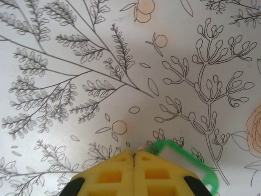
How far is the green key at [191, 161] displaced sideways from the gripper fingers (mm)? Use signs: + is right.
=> 37
